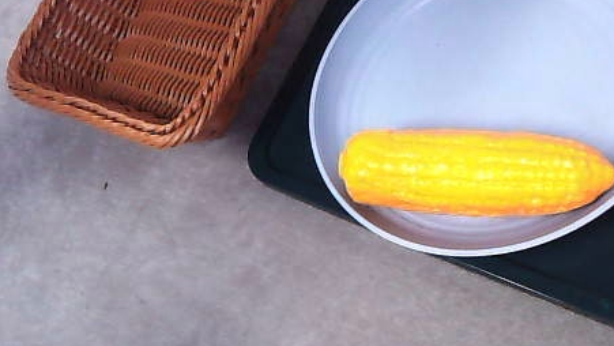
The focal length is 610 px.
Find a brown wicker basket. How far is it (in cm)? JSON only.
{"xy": [154, 63], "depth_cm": 46.7}
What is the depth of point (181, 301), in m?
0.397
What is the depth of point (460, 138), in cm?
31.1
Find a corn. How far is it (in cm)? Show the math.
Pixel: (444, 172)
Edge pixels: (478, 131), (478, 215)
Span in pixels = 215 - 131 = 84 px
Actual span ~ 4.3 cm
Distance from the camera = focal length * actual span / span in pixels = 610 * 4.3 / 84 = 31.2 cm
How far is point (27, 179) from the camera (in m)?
0.493
